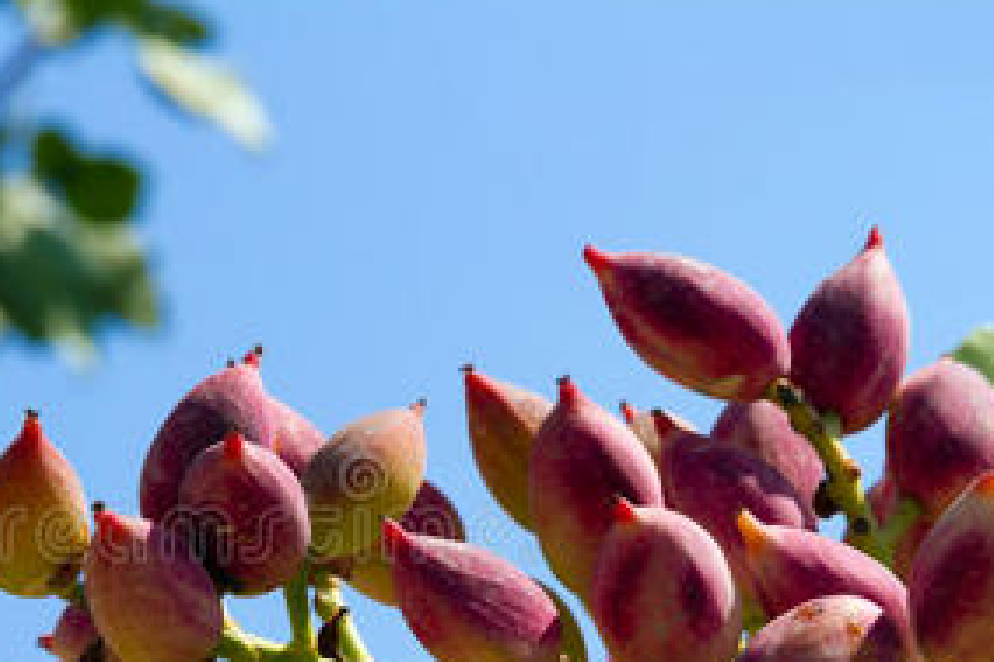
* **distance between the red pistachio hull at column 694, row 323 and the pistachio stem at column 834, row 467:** 2 centimeters
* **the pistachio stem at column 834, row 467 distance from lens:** 27 centimeters
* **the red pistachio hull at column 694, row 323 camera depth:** 27 centimeters
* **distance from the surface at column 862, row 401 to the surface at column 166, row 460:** 7 centimeters
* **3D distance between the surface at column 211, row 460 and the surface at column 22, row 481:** 2 centimeters
